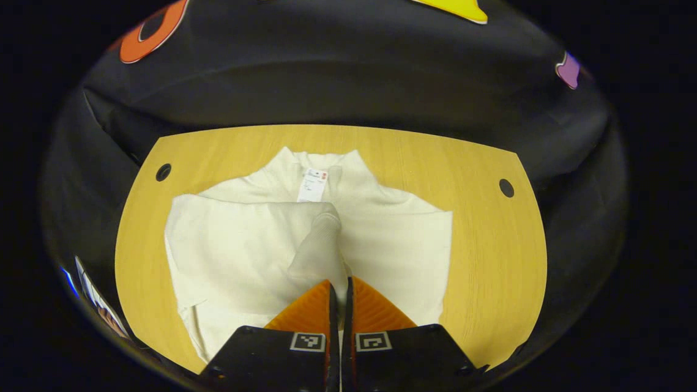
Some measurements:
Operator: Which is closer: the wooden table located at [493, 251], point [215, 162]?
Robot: the wooden table located at [493, 251]
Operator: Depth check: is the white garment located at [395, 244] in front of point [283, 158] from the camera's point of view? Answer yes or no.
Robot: yes
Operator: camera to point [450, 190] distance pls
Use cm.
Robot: 37.3 cm
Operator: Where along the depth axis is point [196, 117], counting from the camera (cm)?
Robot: 34.4 cm
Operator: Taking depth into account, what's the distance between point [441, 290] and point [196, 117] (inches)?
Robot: 26.8 in
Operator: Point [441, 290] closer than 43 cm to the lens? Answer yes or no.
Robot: yes
